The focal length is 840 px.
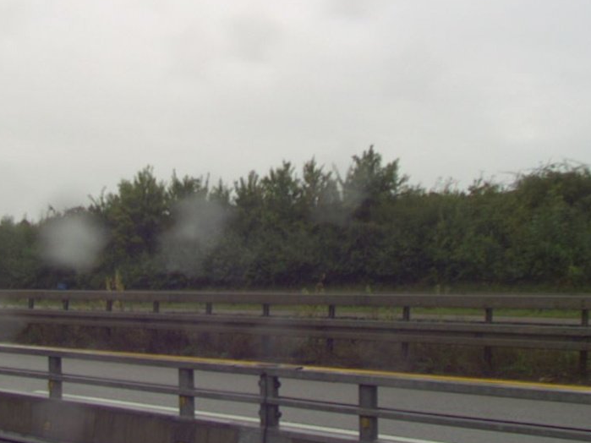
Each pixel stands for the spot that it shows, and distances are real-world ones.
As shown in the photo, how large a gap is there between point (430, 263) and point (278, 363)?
27003 millimetres

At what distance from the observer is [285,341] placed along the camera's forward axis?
50.5 feet

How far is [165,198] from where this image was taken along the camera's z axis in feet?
165

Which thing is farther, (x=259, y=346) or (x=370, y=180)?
(x=370, y=180)

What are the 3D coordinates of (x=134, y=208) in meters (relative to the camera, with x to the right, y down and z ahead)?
(-9.93, -0.79, 51.48)

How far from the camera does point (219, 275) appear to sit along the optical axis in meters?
46.5

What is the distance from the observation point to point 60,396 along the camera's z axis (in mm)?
9774

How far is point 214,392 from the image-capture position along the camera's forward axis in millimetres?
10334

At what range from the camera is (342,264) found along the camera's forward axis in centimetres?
4226

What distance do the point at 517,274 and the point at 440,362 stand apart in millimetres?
25758

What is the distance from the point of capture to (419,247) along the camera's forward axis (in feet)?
132

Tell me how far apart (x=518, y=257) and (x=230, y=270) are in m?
15.1

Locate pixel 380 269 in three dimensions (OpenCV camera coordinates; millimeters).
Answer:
(3876, 2204, 40796)

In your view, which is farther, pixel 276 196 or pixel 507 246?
pixel 276 196

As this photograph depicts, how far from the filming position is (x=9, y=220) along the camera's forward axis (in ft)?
202

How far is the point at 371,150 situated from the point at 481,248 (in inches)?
331

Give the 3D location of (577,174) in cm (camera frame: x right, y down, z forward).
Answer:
(1233, -196, 4048)

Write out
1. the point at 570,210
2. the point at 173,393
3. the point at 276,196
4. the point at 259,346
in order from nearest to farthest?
the point at 173,393 < the point at 259,346 < the point at 570,210 < the point at 276,196

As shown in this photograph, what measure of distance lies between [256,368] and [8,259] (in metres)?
46.2

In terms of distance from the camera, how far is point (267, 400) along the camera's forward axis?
964 centimetres

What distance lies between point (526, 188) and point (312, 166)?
11011 millimetres

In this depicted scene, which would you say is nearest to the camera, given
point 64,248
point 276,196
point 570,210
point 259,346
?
point 259,346
